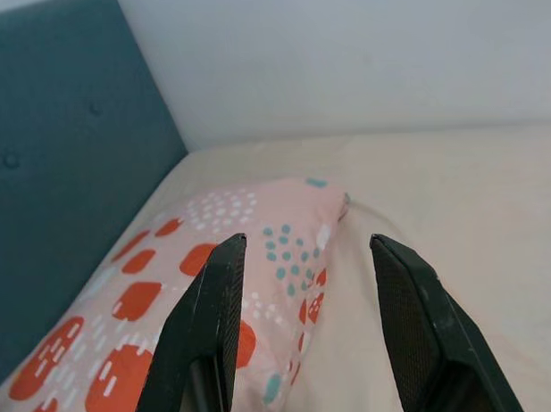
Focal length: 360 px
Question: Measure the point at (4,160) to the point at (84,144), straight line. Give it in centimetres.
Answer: 15.9 centimetres

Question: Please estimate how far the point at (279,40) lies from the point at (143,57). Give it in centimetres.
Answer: 35.6 centimetres

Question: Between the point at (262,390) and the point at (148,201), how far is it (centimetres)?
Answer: 63.3 centimetres

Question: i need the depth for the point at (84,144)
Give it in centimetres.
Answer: 73.5 centimetres

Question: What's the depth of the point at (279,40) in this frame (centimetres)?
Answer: 78.9 centimetres

